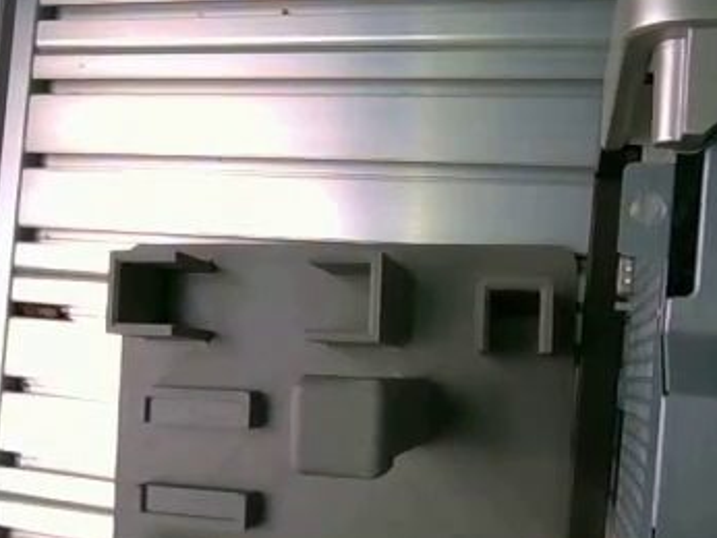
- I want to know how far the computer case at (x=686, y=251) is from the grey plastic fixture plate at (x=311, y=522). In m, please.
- Approximately 0.198 metres.
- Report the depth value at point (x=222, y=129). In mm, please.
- Approximately 368 millimetres.
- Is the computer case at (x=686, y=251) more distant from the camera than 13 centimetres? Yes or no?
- Yes.
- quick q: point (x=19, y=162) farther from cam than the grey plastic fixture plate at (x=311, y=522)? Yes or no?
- Yes.
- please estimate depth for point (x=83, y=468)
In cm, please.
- Approximately 36.2 centimetres.
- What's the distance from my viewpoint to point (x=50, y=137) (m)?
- Approximately 0.387 metres.
